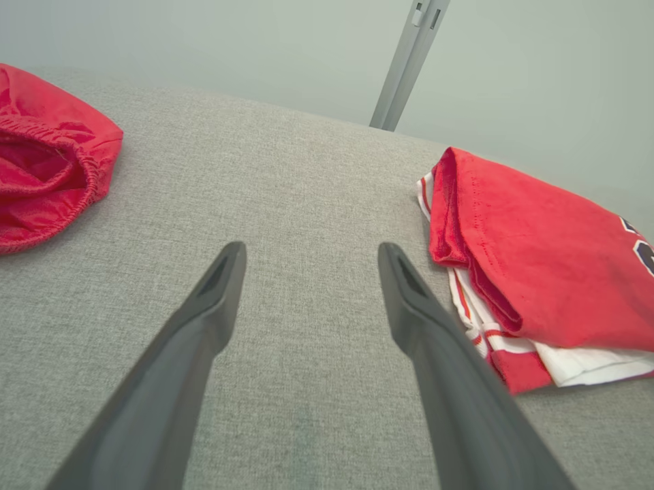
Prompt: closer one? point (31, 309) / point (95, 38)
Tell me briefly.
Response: Point (31, 309) and point (95, 38) differ in depth, and the closer of them is point (31, 309).

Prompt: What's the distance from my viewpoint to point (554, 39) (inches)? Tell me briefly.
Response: The estimated depth of point (554, 39) from the camera is 26.8 in.

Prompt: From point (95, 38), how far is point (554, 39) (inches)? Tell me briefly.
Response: As the crow flies, point (95, 38) to point (554, 39) is 36.4 in.

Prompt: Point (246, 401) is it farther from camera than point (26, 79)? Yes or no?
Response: No.

